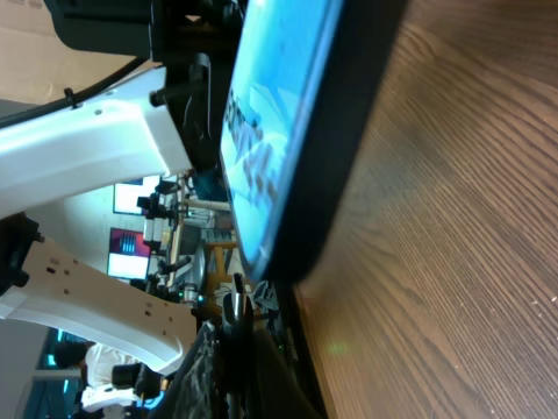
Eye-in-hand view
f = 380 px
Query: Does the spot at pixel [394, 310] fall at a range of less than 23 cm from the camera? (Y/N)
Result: N.
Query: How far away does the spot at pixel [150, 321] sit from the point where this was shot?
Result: Approx. 37 cm.
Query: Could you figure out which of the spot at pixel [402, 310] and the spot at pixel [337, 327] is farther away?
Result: The spot at pixel [337, 327].
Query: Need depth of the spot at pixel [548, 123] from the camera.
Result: Approx. 23 cm.
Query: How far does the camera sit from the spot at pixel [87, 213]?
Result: Approx. 366 cm.
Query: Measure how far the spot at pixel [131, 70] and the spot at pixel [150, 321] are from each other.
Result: Approx. 25 cm.
